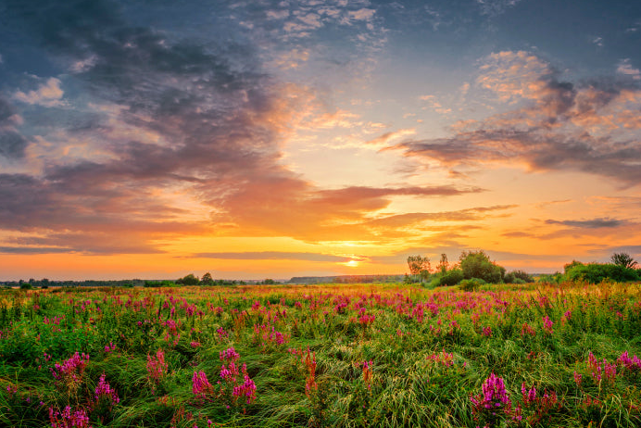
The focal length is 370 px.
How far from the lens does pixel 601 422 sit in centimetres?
366

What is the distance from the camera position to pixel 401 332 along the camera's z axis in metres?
7.54

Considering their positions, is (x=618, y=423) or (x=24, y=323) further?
(x=24, y=323)

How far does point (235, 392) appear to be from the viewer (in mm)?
4564

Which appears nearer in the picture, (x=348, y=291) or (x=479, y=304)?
(x=479, y=304)

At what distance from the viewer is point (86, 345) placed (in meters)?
6.94

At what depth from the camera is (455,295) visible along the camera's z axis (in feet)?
45.5

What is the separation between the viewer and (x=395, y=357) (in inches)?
252

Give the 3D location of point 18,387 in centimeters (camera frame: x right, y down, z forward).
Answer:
(-416, 241, 509)

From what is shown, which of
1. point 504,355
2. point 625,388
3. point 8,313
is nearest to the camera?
point 625,388

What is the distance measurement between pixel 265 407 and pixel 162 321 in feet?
16.0

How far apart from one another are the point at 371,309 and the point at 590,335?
4735 millimetres

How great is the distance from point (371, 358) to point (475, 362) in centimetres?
164

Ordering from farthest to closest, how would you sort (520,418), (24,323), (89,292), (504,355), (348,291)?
1. (89,292)
2. (348,291)
3. (24,323)
4. (504,355)
5. (520,418)

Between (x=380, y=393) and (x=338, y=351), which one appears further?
(x=338, y=351)

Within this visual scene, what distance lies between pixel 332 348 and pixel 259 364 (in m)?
1.37

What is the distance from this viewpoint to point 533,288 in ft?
59.5

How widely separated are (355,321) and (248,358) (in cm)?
311

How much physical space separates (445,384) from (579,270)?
86.9ft

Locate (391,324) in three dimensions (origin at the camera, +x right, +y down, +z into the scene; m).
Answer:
(1.61, 2.56, 8.59)

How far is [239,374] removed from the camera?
16.6 feet

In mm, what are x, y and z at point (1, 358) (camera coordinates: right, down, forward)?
(-5374, 2446, 6211)

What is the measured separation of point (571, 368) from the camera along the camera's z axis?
17.7ft
